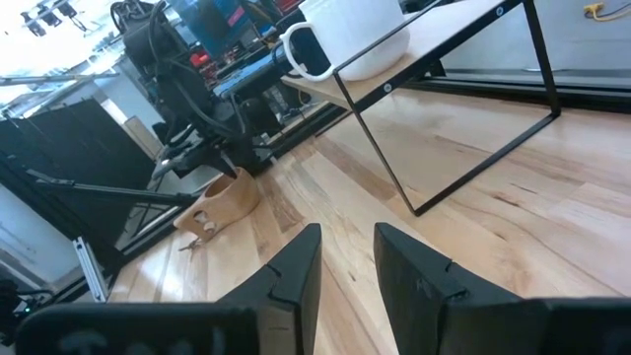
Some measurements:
### Who is nearer to the camera, point x=405, y=67 or point x=164, y=267?
Point x=405, y=67.

### what depth is point x=145, y=116 at
3.84 metres.

### Estimate depth: point x=100, y=44.
3.54 metres.

